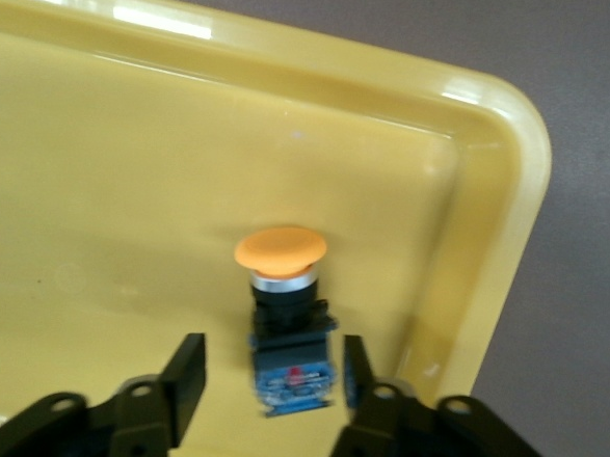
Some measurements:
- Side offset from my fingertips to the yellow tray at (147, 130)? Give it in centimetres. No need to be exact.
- 6 cm to the left, roughly.
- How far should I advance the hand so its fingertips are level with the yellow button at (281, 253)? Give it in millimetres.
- 9 mm along the approach axis.
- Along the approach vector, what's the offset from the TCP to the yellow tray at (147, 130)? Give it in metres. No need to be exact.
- 0.03 m or so.
